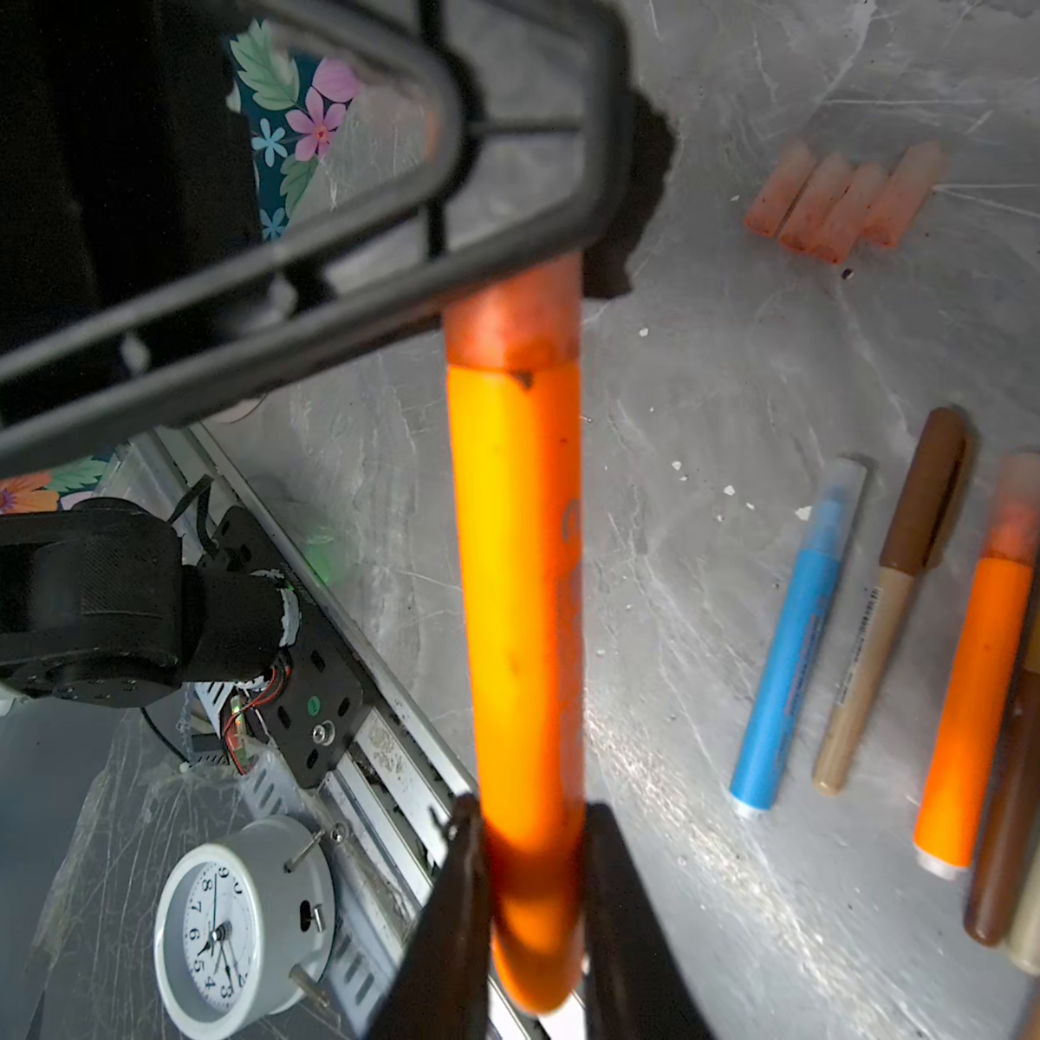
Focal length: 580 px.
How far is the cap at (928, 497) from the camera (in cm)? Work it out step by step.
Real size ≈ 5.7 cm
Endpoints: (904, 572), (957, 412)
Size in pixels = √((957 - 904)² + (572 - 412)²) = 169 px
Distance from the camera = focal length · real size / size in pixels = 580 · 5.7 / 169 = 19.6 cm
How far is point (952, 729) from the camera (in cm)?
19.3
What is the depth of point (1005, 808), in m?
0.184
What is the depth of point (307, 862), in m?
0.307
